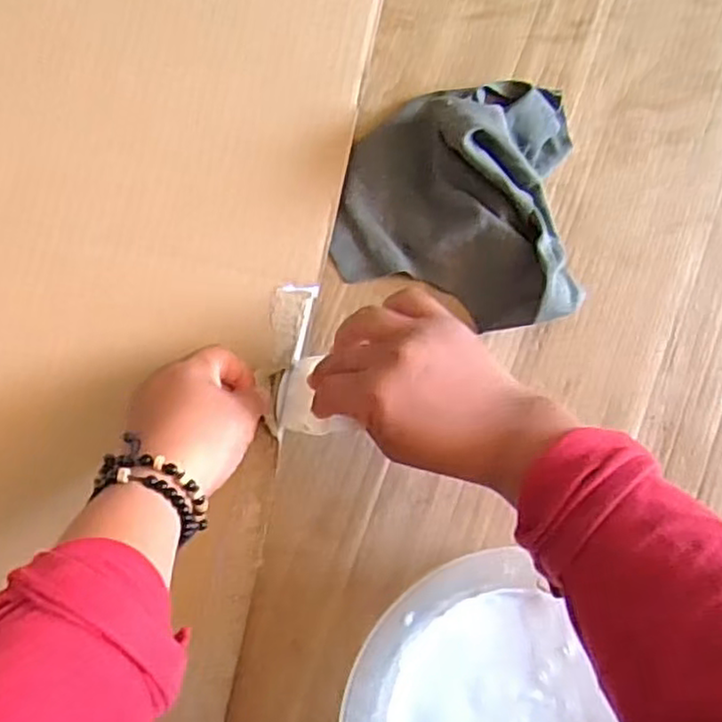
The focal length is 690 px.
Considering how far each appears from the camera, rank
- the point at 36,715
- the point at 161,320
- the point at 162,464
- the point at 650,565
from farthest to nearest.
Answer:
the point at 161,320
the point at 162,464
the point at 650,565
the point at 36,715

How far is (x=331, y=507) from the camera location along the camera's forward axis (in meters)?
0.454

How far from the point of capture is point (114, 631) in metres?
0.260

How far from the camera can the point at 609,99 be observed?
0.491 meters

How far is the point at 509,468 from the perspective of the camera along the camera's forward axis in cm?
34.6

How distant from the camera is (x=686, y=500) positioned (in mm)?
314

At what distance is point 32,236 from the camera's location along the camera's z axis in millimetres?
465

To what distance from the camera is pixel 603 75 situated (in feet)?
1.615

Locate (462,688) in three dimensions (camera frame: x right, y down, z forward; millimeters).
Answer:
(65, 210, 442)

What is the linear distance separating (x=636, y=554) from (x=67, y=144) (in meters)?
0.434

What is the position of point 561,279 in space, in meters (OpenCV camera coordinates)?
(0.127, -0.051, 0.436)

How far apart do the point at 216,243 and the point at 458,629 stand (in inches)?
11.89

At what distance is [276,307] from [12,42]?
265 millimetres

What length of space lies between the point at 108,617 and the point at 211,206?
0.295 m

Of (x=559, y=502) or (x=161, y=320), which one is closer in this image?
(x=559, y=502)

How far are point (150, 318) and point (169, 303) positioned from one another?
0.052 feet

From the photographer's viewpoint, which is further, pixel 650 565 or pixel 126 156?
pixel 126 156

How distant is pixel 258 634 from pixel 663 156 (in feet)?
1.399

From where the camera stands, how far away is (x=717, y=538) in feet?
0.979

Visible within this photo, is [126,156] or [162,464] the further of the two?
[126,156]

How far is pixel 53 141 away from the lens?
473mm

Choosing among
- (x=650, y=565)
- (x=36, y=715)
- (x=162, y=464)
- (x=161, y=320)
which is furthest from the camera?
(x=161, y=320)

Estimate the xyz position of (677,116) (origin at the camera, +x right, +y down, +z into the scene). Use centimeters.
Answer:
(22.6, -17.5, 49.2)
